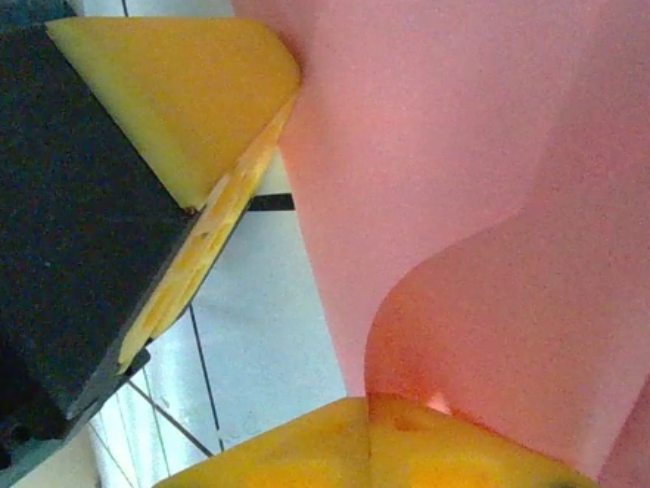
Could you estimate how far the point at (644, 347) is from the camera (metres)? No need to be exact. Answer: Approximately 0.07 metres
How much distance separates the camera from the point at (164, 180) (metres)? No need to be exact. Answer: Approximately 0.09 metres
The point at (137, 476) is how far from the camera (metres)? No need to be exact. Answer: Approximately 0.40 metres
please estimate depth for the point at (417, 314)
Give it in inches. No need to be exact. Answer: Approximately 4 inches
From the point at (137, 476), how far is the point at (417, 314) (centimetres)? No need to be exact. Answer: Approximately 36 centimetres
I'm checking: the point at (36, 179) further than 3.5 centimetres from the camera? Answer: Yes
